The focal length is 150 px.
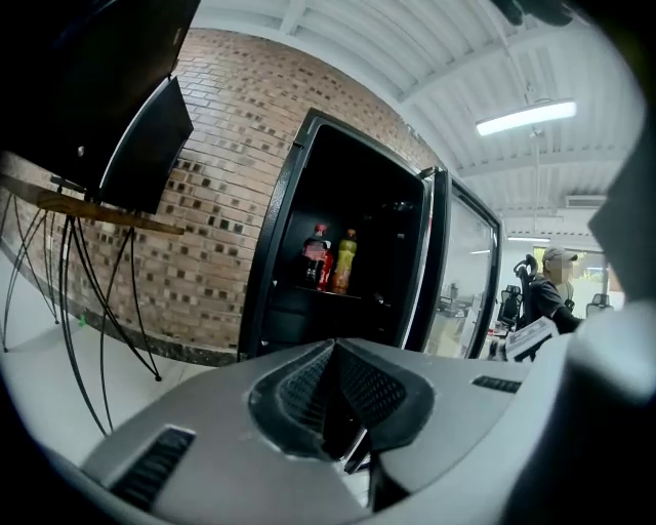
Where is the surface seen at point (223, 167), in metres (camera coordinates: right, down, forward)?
(-0.603, -0.527, 0.702)

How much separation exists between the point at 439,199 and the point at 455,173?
106.95 inches

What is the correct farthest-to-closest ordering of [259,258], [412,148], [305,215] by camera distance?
1. [412,148]
2. [305,215]
3. [259,258]

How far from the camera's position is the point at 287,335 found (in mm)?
581

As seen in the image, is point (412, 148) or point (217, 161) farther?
point (412, 148)

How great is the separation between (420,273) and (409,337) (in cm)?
18.0

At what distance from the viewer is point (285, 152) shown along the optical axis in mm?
858

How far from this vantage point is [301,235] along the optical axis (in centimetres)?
56.7

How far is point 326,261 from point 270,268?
0.239 meters

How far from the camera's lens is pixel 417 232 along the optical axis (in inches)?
16.09

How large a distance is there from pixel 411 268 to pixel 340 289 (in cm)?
24.7

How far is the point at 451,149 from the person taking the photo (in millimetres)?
1851

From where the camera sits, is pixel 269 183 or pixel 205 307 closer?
pixel 205 307

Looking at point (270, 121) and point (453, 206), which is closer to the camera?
point (453, 206)

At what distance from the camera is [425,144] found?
4.964 ft

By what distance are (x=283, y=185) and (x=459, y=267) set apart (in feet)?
1.931

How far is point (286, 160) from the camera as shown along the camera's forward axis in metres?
0.265

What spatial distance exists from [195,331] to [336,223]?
3.117 feet

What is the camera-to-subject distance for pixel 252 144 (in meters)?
0.758

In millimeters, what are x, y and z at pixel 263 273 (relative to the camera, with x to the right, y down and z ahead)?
(-115, 23, 257)

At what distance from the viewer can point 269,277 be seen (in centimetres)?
26.1

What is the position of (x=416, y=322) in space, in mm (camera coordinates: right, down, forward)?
(227, 164, 359)

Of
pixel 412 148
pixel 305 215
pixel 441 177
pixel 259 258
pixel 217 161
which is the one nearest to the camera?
pixel 259 258
